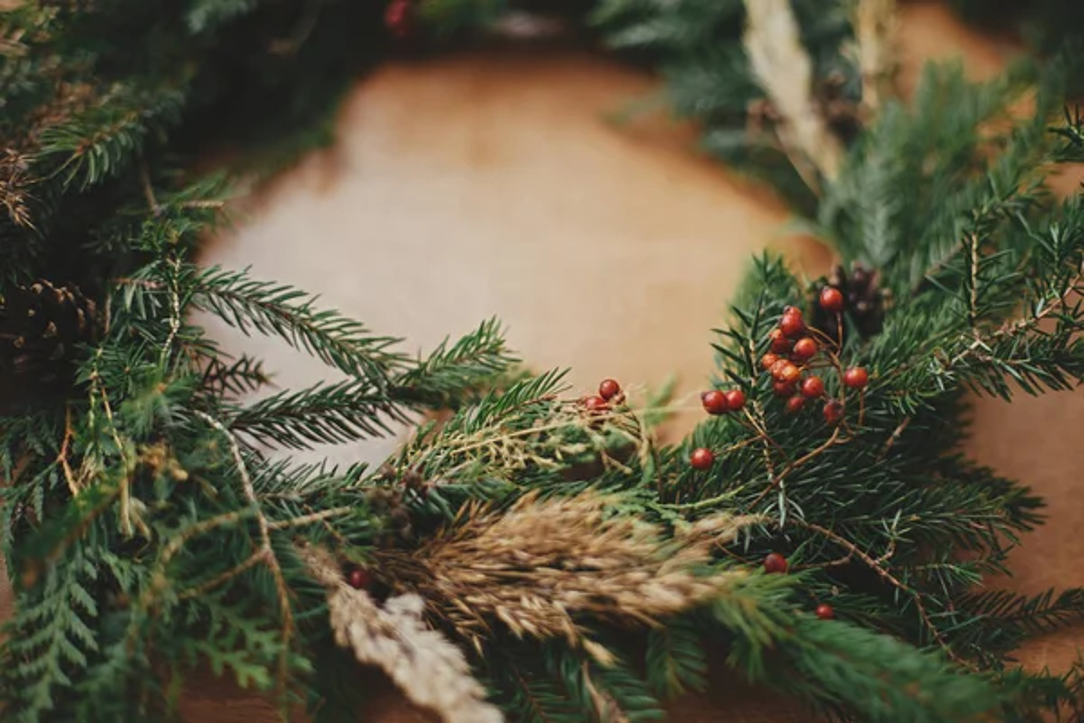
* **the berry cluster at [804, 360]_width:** 1.7 inches
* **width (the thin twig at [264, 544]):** 0.1 inches
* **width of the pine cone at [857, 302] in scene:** 1.1 inches
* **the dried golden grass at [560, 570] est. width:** 1.9 inches
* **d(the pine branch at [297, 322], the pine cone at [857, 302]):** 8.8 inches
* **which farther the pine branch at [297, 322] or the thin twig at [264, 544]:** the pine branch
